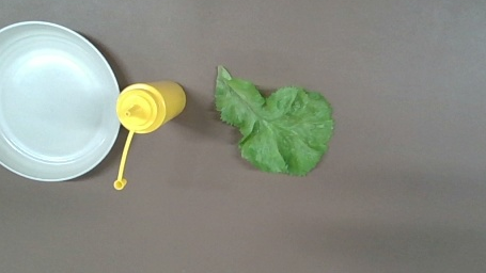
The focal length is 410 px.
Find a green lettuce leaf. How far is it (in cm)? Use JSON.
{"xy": [284, 127], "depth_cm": 52.0}
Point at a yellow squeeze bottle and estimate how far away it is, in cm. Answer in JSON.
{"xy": [146, 106], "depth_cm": 37.9}
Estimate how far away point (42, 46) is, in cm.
50.9
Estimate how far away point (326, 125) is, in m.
0.521
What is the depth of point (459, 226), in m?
0.548
